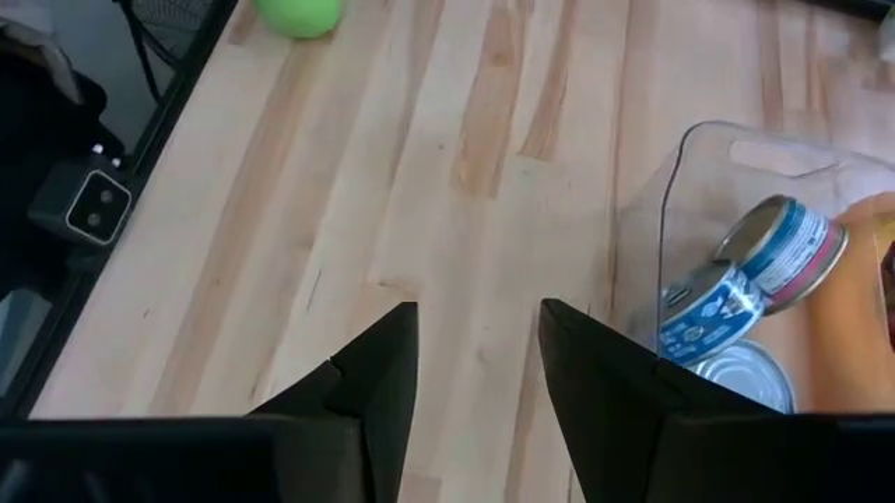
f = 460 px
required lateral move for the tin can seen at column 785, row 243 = Right.
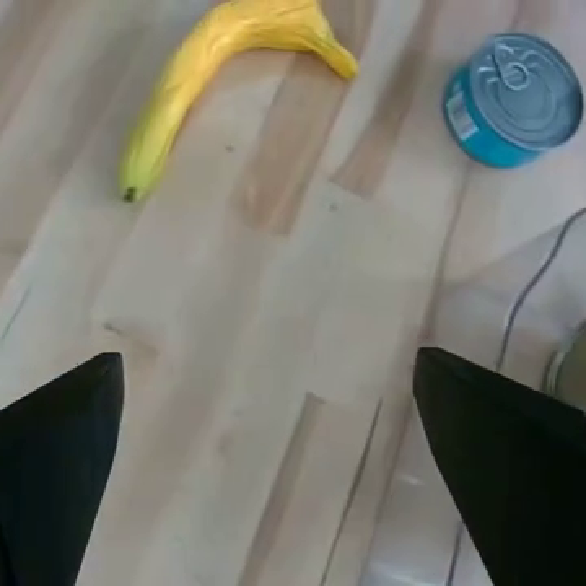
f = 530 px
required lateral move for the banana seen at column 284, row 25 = Right.
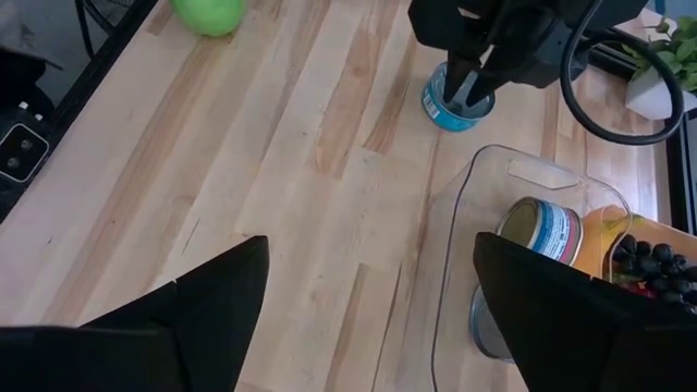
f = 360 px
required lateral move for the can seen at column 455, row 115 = Right.
